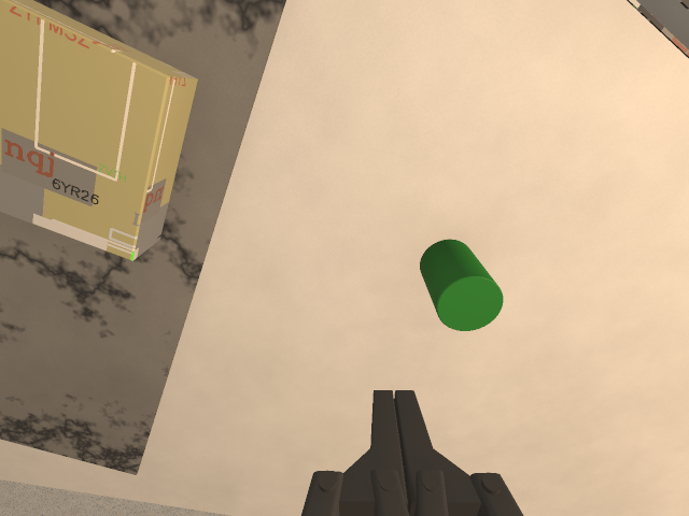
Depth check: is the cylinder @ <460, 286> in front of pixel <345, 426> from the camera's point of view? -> Yes.
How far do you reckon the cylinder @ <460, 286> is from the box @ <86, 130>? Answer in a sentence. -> They're about 16.3 cm apart.
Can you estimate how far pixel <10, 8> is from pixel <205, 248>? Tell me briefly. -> Just about 11.2 cm.
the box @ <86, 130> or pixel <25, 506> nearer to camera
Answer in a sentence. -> That's the box @ <86, 130>.
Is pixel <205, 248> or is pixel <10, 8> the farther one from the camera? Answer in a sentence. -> The more distant is pixel <205, 248>.
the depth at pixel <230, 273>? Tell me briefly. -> Estimated at 19.3 cm.
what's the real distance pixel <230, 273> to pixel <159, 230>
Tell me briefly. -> Close to 4.2 cm.
